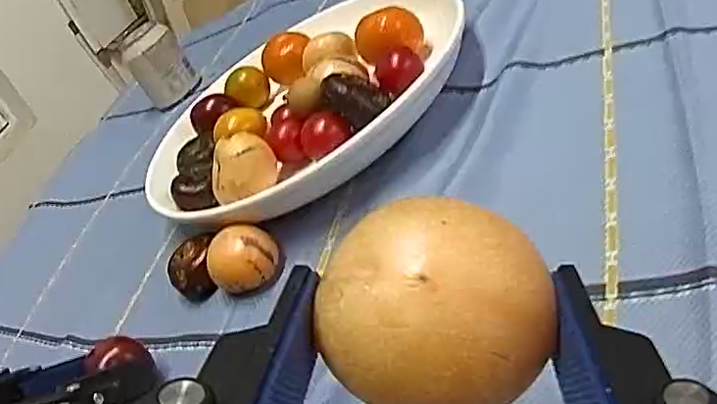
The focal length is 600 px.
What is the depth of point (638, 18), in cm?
34.9
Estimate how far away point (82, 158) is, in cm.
63.5
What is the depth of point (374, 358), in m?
0.097
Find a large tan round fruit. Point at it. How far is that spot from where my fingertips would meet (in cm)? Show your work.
Where the fingertips would meet: pixel (436, 298), depth ≈ 12.9 cm
Large tan round fruit: pixel (435, 310), depth ≈ 9.6 cm
Ahead = object depth − fingertip depth = 9.6 − 12.9 = -3.3 cm
Right of the fingertips ≈ 0.0 cm
Down from the fingertips ≈ -0.7 cm
Total distance = √(ahead² + right² + down²) = √((-3.3)² + 0.0² + (-0.7)²) = 3.4 cm
